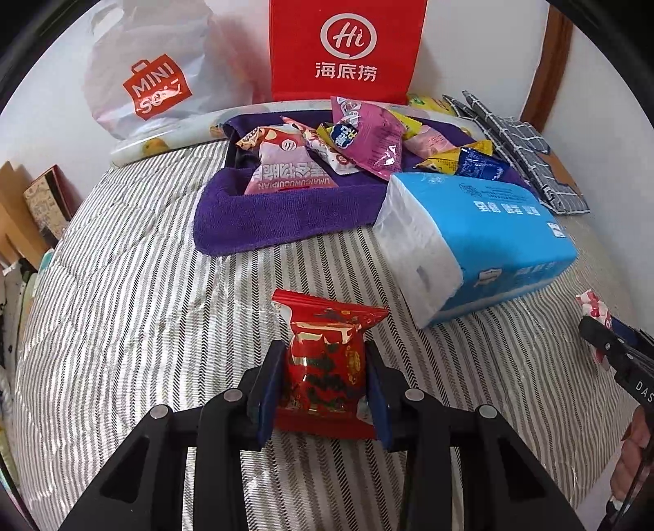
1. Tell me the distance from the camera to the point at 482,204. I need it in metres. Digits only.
0.125
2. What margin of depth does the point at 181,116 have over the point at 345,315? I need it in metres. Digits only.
0.148
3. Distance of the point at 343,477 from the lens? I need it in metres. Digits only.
0.093
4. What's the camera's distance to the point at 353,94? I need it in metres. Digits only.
0.314
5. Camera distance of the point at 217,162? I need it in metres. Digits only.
0.252
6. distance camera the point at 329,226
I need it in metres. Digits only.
0.174
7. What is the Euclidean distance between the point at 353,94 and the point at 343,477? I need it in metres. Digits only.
0.452
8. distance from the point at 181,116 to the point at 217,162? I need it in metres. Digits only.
0.124
